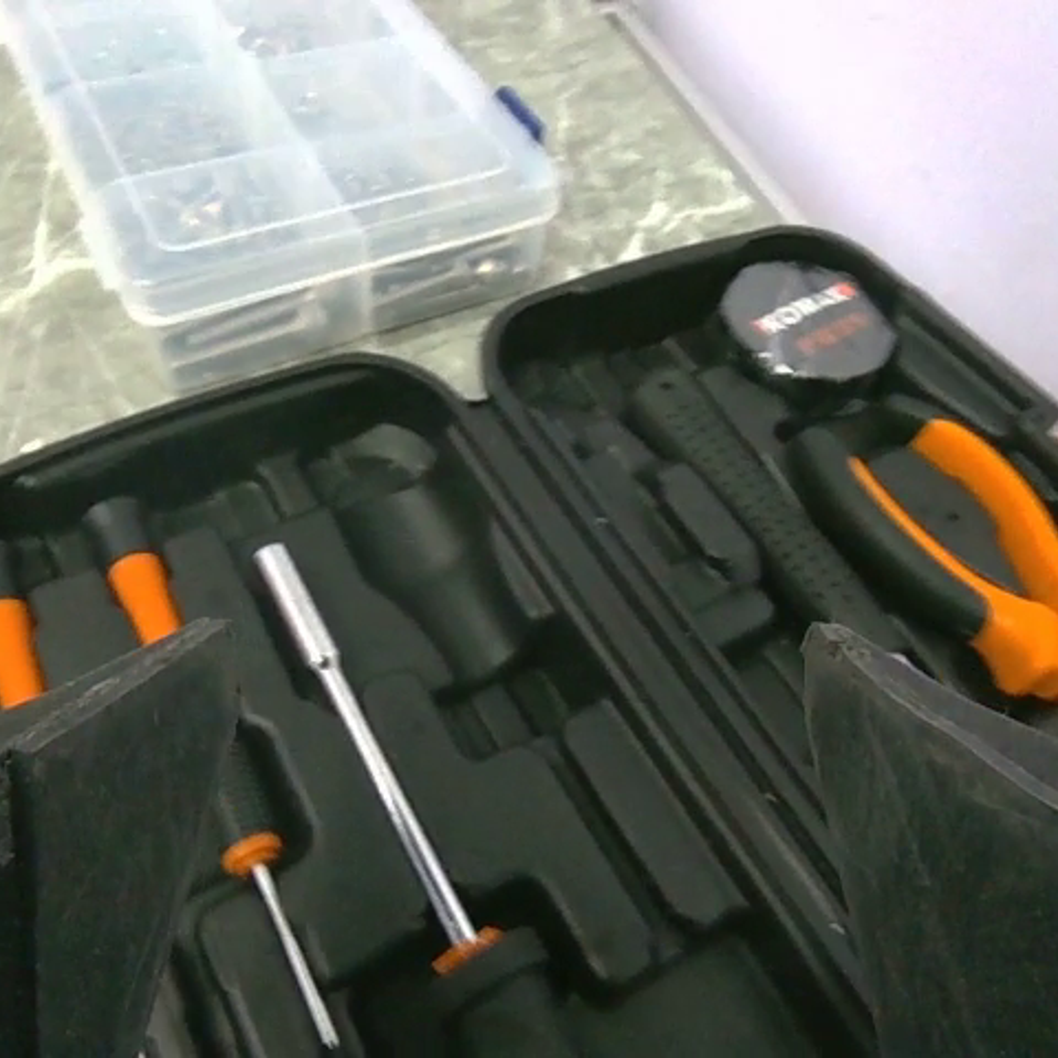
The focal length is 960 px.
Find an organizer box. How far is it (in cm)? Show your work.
Pixel: (265, 157)
Opposite edges: (77, 199), (479, 76)
Span in pixels = sqrt((479 - 77)^2 + (199 - 76)^2) = 420 px
Physical span ≈ 13.4 cm
Depth = focal length * physical span / span in pixels = 960 * 13.4 / 420 = 30.6 cm
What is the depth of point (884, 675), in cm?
11.6
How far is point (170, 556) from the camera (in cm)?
22.2
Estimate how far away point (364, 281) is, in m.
0.285
